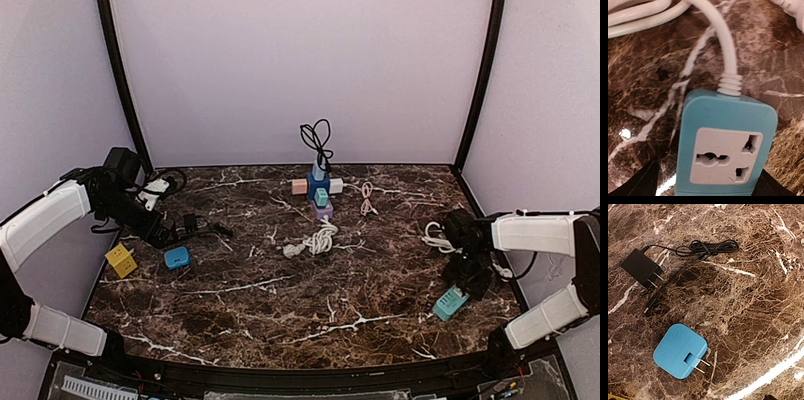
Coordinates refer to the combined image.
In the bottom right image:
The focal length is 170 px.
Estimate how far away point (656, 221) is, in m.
0.246
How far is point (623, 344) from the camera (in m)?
0.242
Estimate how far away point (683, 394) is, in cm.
23.1
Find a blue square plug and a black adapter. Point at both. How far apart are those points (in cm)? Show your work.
Blue square plug: at (680, 350), depth ~ 21.8 cm
Black adapter: at (640, 266), depth ~ 21.8 cm
Offset in the image plane ~ 12.5 cm
Depth offset = 21.8 - 21.8 = 0.0 cm
Total distance = sqrt(offset in the image plane**2 + depth offset**2) = sqrt(12.5**2 + 0.0**2) = 12.5 cm
